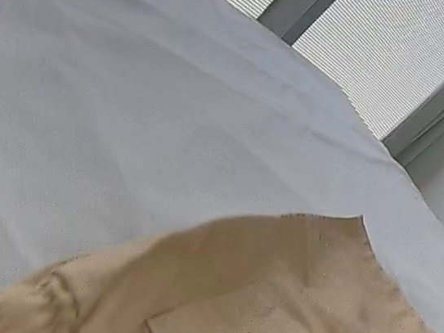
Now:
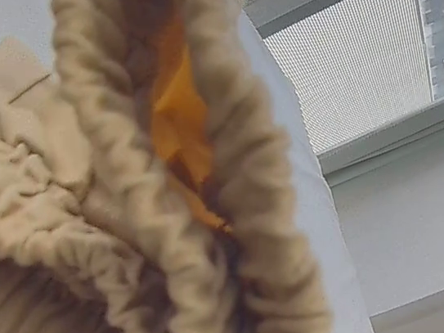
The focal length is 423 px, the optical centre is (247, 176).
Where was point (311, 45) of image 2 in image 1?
[338, 38]
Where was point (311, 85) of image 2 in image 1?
[353, 76]
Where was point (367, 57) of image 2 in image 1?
[397, 30]
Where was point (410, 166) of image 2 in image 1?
out of view
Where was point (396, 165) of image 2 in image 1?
out of view
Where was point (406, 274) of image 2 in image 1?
out of view
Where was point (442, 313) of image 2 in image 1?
out of view
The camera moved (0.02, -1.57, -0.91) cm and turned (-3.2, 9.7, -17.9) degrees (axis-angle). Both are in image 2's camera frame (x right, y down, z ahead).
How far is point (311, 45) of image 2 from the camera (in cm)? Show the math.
Match in image 1: (338, 38)
Lens distortion: too large to triangulate
Depth ≈ 164.0 cm
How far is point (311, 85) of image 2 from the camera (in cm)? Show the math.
Match in image 1: (353, 76)
Lens distortion: small
Without the rotation = (353, 76) rotated by (3.2, -9.7, 17.9) degrees = (310, 81)
Disparity in y = 81 - 85 = -4 px, too small to triangulate
Depth ≈ 182.6 cm
